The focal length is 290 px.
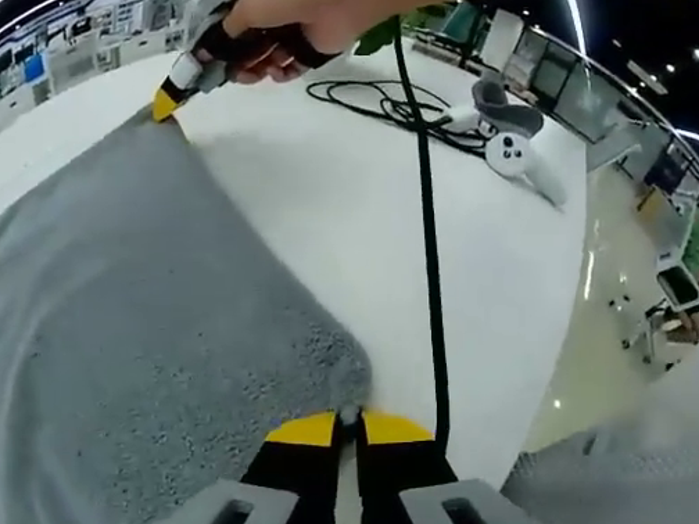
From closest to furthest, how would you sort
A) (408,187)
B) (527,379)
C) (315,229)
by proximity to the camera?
(527,379) → (315,229) → (408,187)

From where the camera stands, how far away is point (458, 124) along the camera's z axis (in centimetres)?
37.7

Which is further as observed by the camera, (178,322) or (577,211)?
(577,211)

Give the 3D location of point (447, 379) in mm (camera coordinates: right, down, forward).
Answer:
(54, 65, 148)

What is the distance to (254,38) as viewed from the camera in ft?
0.569

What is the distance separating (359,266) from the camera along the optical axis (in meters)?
0.190

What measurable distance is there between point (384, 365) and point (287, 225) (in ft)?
0.377

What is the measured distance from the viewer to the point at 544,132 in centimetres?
69.6

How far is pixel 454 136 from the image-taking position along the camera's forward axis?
37.4 centimetres

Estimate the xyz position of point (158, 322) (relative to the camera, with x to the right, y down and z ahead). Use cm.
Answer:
(-9.7, 2.9, 12.4)

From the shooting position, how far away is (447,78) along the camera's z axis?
815 mm

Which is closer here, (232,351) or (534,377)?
(232,351)

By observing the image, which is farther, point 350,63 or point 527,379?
point 350,63

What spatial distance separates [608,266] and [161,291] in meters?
2.951

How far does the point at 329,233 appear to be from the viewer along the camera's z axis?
0.670ft

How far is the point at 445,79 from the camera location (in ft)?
2.572

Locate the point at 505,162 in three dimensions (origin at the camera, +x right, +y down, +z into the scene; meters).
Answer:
(0.200, -0.132, 0.329)

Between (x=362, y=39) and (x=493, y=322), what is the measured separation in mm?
513

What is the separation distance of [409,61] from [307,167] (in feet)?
3.140

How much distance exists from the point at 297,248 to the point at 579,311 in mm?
1978

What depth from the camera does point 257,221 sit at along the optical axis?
19.9cm

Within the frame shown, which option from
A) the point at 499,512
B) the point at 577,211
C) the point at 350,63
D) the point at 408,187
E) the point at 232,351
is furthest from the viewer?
the point at 350,63

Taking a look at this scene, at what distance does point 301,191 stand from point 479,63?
126.70 inches
